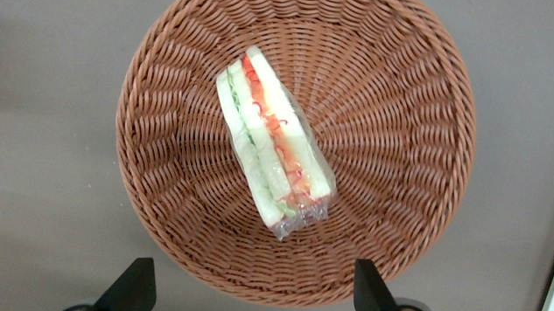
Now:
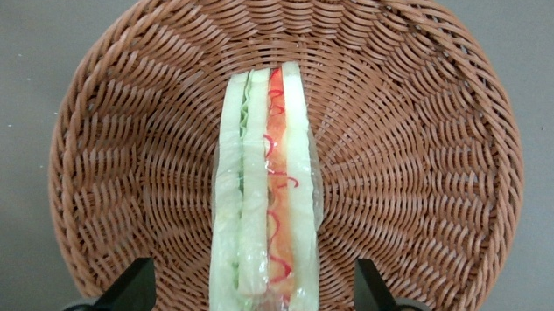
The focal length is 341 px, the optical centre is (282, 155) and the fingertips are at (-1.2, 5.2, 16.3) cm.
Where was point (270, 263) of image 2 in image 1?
[288, 175]
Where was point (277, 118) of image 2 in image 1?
[256, 88]
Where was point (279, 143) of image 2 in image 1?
[264, 102]
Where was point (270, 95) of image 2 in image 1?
[247, 76]
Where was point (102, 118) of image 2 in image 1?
[146, 146]
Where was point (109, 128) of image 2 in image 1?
[153, 152]
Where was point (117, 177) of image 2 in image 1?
[174, 185]
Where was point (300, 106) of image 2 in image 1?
[270, 72]
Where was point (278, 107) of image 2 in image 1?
[255, 80]
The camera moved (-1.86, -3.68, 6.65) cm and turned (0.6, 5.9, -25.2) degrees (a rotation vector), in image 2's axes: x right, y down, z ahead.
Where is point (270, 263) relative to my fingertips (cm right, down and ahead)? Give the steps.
Same point in image 1: (288, 175)
Lens distortion: small
Corrected for the turn = (288, 175) rotated by (-0.6, -5.9, 25.2) degrees = (244, 172)
Shift in y = 172 - 263 = -91 px
Pixels from centre = 172 - 155 = 17 px
Depth = (focal length * move down - pixels from centre * move ahead) / shift = (341 * (-3.68) - 17 * 6.65) / (-91) = (-1254.88 - 113.05) / (-91) = -1367.93 / (-91) = 15.0 cm
Right of the camera = (x - centre x) * depth / focal length = (270 - 282) * 15.0 / 341 = -0.5 cm
Down from the camera = (y - centre y) * depth / focal length = (263 - 155) * 15.0 / 341 = 4.8 cm
From the fingertips = (right, down, depth) - fingertips = (-0.5, 4.8, 15.0) - (-1.2, 5.2, 16.3) = (0.7, -0.4, -1.3) cm
Between the fingers? yes
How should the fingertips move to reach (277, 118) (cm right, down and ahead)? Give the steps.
Same point in image 1: (256, 88)
Lens distortion: small
Corrected for the turn = (256, 88) rotated by (-0.6, -5.9, 25.2) degrees = (252, 79)
Shift in y = 79 - 118 = -39 px
Pixels from centre = 79 - 155 = -76 px
Depth = (focal length * move down - pixels from centre * move ahead) / shift = (341 * (-3.68) - (-76) * 6.65) / (-39) = (-1254.88 - (-505.4)) / (-39) = -749.48 / (-39) = 19.2 cm
Right of the camera = (x - centre x) * depth / focal length = (277 - 282) * 19.2 / 341 = -0.3 cm
Down from the camera = (y - centre y) * depth / focal length = (118 - 155) * 19.2 / 341 = -2.1 cm
From the fingertips = (right, down, depth) - fingertips = (-0.3, -2.1, 19.2) - (-1.2, 5.2, 16.3) = (0.9, -7.3, 2.9) cm
Between the fingers? no
